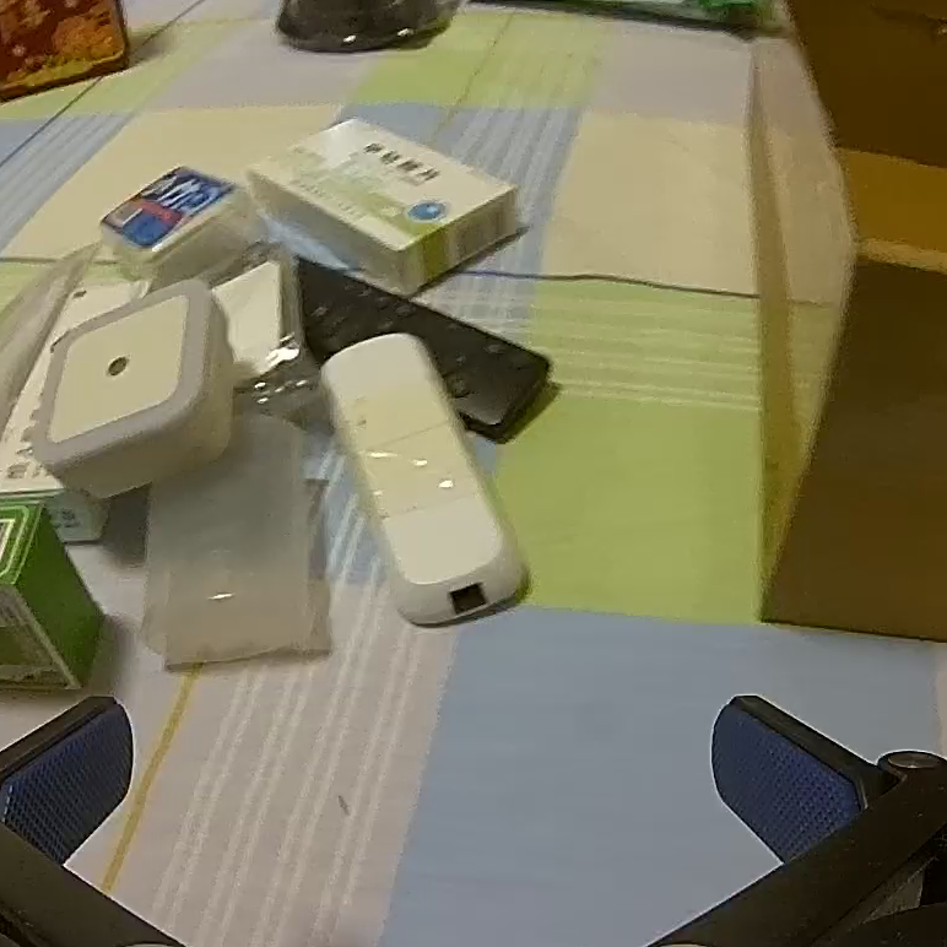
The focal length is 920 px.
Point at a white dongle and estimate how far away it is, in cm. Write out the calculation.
Pixel: (440, 534)
Opposite edges: (364, 497), (472, 458)
Size in the image = sqrt((472 - 364)^2 + (497 - 458)^2) = 115 px
Real size ≈ 3.6 cm
Distance from the camera = focal length * real size / size in the image = 920 * 3.6 / 115 = 28.8 cm
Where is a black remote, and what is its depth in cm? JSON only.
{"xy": [494, 379], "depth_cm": 32.6}
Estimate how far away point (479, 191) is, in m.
0.398
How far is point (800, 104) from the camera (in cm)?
24.2
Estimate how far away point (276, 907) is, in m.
0.214
